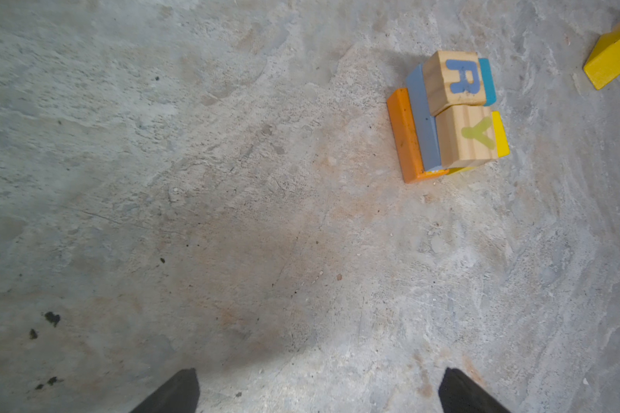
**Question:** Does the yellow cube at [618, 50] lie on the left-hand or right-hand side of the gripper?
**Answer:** right

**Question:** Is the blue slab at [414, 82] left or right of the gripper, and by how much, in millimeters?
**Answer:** 63 mm to the right

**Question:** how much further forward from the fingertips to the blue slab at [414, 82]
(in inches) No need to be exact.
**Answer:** 5 in

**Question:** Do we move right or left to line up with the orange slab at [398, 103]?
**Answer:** right

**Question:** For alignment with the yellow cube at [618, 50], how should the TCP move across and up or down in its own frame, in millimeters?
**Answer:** 293 mm to the right, 122 mm up

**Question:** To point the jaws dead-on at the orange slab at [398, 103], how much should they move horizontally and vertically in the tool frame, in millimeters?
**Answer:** 55 mm to the right, 82 mm up

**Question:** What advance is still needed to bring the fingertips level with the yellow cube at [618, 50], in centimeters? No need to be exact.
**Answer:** 24 cm

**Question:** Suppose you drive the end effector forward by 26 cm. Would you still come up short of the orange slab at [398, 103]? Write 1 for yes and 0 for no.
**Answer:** 0

